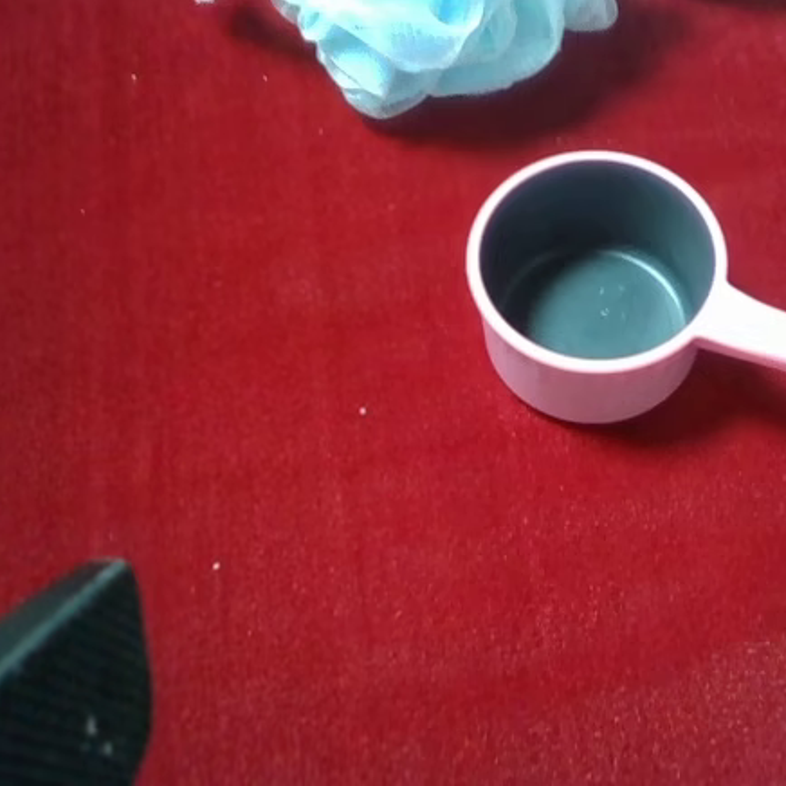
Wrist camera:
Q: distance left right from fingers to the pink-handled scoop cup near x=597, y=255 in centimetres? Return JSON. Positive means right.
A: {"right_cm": 1.9}
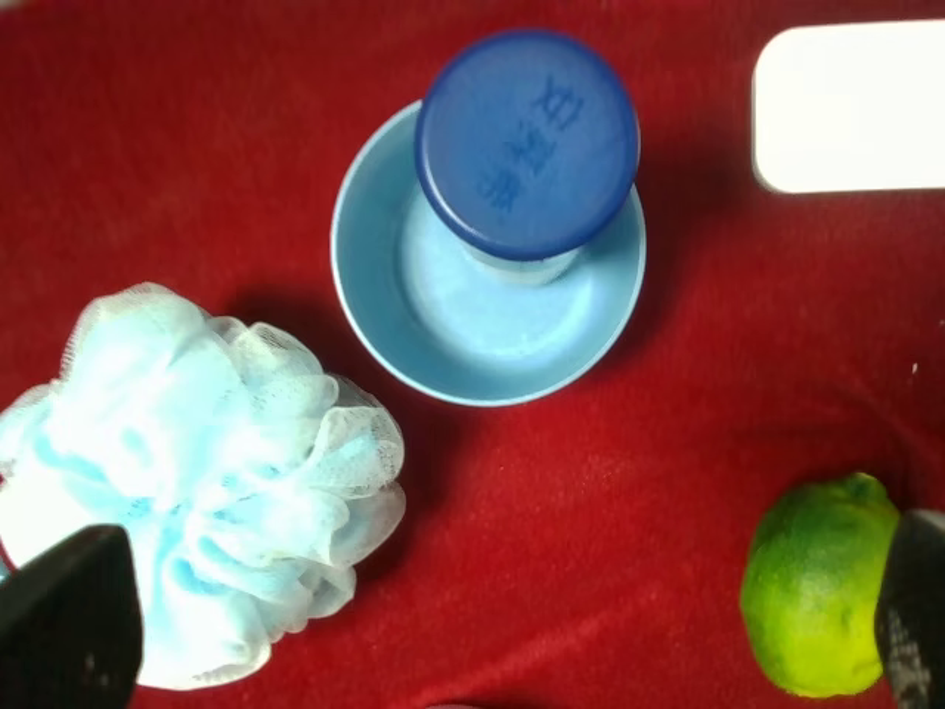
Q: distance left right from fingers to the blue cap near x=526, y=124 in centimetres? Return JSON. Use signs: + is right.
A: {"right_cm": 0.7}
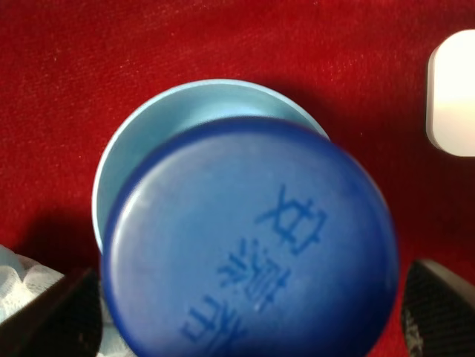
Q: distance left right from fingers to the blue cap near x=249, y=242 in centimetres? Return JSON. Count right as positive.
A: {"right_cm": -0.2}
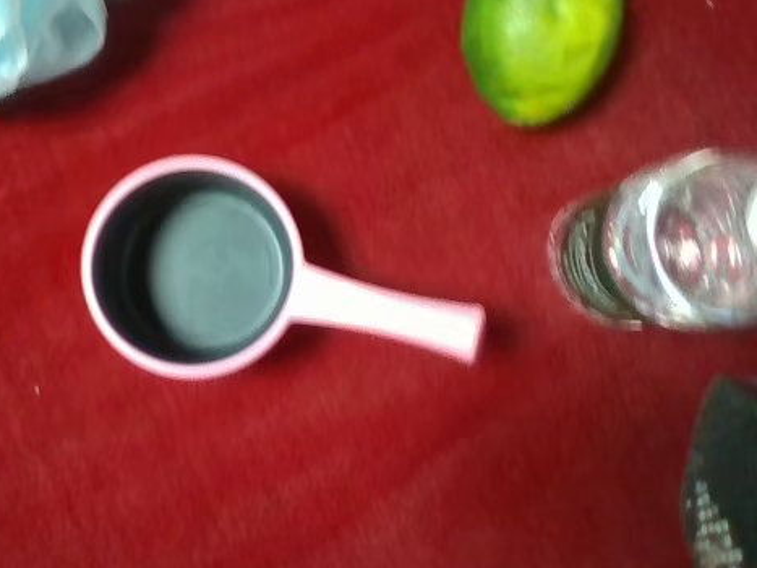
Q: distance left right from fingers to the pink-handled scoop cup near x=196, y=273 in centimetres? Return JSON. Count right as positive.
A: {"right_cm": -2.4}
